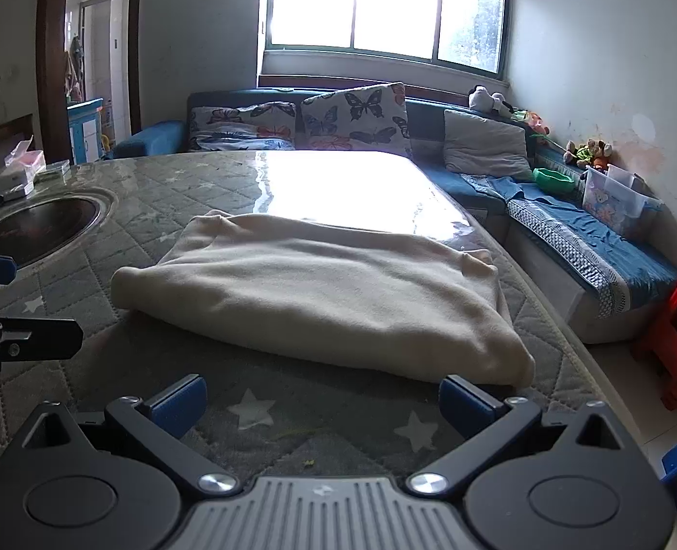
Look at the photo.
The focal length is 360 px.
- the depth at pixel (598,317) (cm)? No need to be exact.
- about 110 centimetres
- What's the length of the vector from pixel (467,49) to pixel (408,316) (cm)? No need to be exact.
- about 319 centimetres
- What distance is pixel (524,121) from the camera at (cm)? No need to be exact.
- about 208 centimetres
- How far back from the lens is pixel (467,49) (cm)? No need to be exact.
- about 250 centimetres
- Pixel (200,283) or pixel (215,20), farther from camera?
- pixel (215,20)
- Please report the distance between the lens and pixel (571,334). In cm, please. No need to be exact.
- about 25 centimetres
